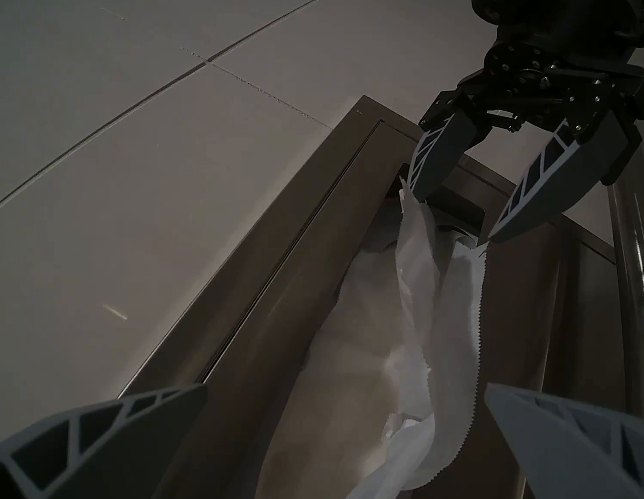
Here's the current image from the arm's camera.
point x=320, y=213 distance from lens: 27.1 cm
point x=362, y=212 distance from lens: 28.4 cm
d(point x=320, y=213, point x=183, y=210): 8.4 cm
